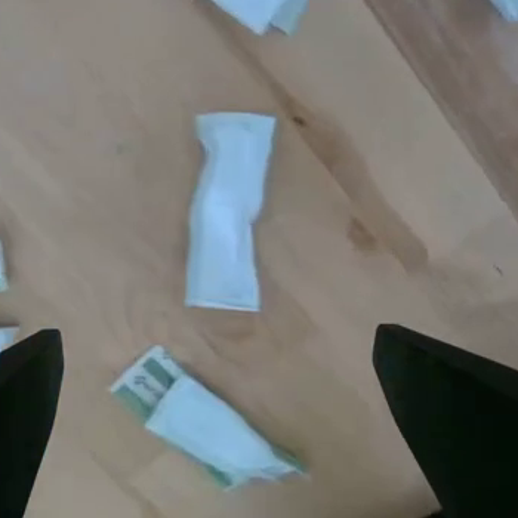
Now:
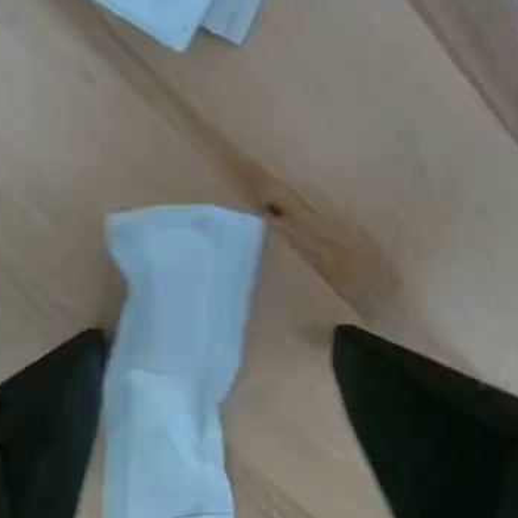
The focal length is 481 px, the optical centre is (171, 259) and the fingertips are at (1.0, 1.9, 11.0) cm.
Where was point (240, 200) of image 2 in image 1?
[283, 115]
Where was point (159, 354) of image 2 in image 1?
[220, 194]
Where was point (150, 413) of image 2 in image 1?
[213, 228]
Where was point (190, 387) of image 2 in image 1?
[235, 213]
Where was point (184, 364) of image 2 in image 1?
[233, 200]
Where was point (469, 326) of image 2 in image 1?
[403, 197]
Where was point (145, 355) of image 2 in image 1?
[213, 194]
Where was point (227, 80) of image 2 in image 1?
[281, 51]
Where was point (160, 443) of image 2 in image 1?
[218, 246]
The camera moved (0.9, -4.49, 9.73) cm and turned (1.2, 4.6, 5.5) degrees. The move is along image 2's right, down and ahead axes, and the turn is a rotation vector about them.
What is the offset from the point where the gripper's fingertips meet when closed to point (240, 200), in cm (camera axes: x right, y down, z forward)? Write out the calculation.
In image 1: (283, 115)
Lens distortion: small
With the camera's turn undone = (283, 115) rotated by (-1.2, -4.6, -5.5) degrees = (229, 120)
Disparity in y = 120 - 200 = -80 px
Pixels from centre = 120 - 259 = -139 px
Depth = (focal length * move down - pixels from centre * move ahead) / disparity = (481 * (-4.49) - (-139) * 9.73) / (-80) = (-2159.69 - (-1352.47)) / (-80) = -807.22 / (-80) = 10.1 cm
Right of the camera = (x - centre x) * depth / focal length = (240 - 171) * 10.1 / 481 = 1.4 cm
Down from the camera = (y - centre y) * depth / focal length = (200 - 259) * 10.1 / 481 = -1.2 cm
Offset = (right, down, depth) - fingertips = (1.4, -1.2, 10.1) - (1.0, 1.9, 11.0) = (0.4, -3.1, -0.9) cm
Between the fingers? no
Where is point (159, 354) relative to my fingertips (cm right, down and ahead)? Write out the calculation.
In image 1: (220, 194)
Lens distortion: small
With the camera's turn undone = (220, 194) rotated by (-1.2, -4.6, -5.5) degrees = (175, 202)
Disparity in y = 202 - 354 = -152 px
Pixels from centre = 202 - 259 = -57 px
Depth = (focal length * move down - pixels from centre * move ahead) / disparity = (481 * (-4.49) - (-57) * 9.73) / (-152) = (-2159.69 - (-554.61)) / (-152) = -1605.08 / (-152) = 10.6 cm
Right of the camera = (x - centre x) * depth / focal length = (159 - 171) * 10.6 / 481 = -0.3 cm
Down from the camera = (y - centre y) * depth / focal length = (354 - 259) * 10.6 / 481 = 2.1 cm
Offset = (right, down, depth) - fingertips = (-0.3, 2.1, 10.6) - (1.0, 1.9, 11.0) = (-1.3, 0.2, -0.4) cm
Between the fingers? yes
